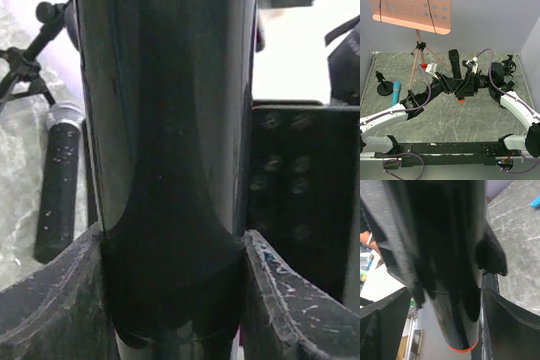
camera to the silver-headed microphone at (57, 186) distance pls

About 57.9 centimetres.

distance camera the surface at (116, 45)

About 9.5 centimetres.

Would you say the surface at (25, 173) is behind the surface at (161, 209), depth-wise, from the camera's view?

Yes.

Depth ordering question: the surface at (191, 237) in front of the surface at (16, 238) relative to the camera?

Yes.

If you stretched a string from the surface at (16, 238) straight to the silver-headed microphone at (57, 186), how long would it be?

About 7.8 centimetres.

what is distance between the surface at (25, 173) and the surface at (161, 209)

About 51.6 centimetres.

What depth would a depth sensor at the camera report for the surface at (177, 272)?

About 11.5 centimetres.

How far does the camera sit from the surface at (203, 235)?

About 11.2 centimetres.

